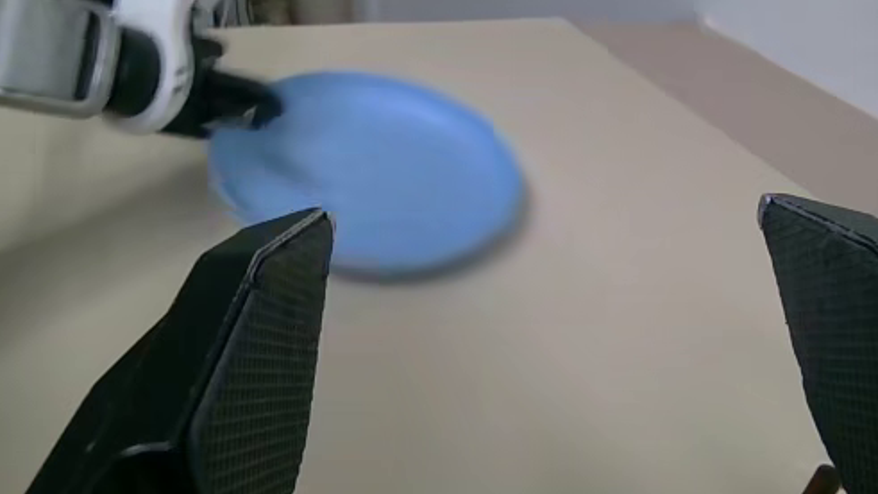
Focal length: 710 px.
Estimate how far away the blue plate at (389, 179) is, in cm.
44.4
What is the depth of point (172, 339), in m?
0.065
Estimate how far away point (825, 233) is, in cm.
8.5
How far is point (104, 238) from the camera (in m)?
0.374
